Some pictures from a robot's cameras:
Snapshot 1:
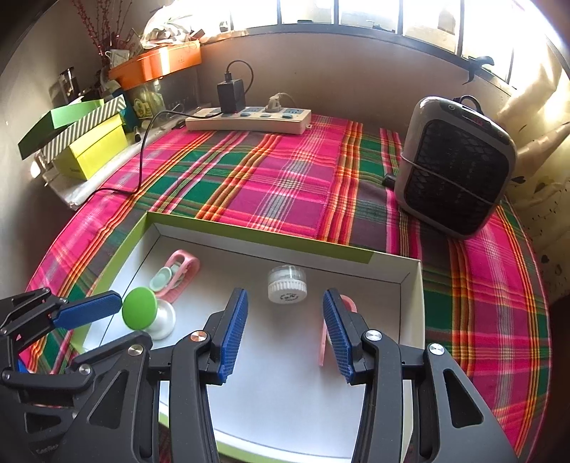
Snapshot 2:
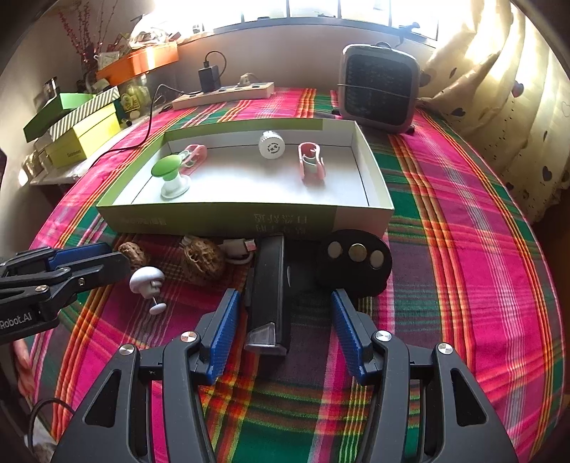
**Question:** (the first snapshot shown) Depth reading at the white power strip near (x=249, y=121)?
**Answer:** 346 millimeters

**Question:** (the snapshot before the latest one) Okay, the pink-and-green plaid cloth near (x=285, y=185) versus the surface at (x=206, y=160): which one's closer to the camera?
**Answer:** the pink-and-green plaid cloth near (x=285, y=185)

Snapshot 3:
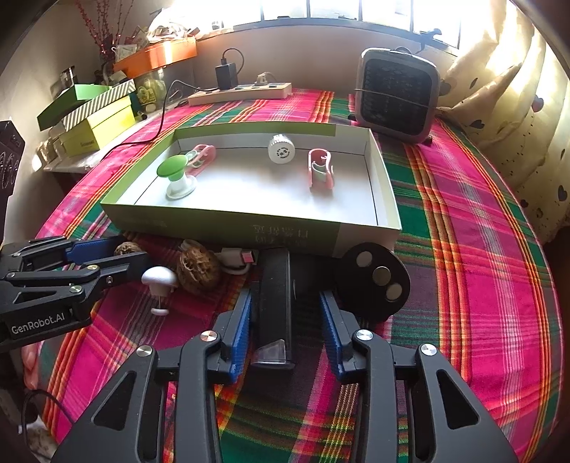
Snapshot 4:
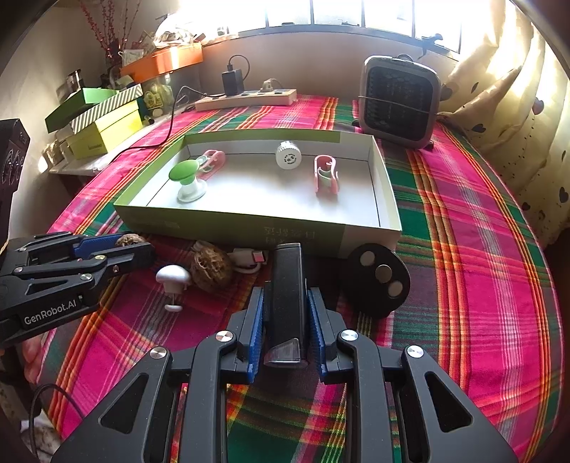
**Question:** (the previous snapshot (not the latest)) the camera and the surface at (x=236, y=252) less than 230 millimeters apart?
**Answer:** yes

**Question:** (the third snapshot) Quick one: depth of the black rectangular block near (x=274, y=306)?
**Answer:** 102 millimeters

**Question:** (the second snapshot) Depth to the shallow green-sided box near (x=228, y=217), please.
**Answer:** 138 millimeters

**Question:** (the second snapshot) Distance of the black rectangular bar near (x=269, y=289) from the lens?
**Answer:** 107 millimeters

